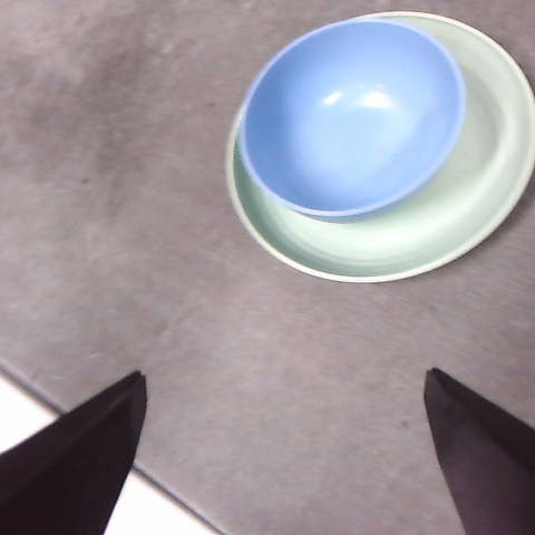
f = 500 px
Measure the width of the bowl from the image. (in inches) No need to be exact. Tell me briefly.

Somewhere near 5 in.

How do the plate and the bowl compare, which is closer to the camera? Tell me briefly.

The plate, I think.

Estimate depth: the desk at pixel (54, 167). (in inches) No need to be exact. Tell me briefly.

It's about 17 in away.

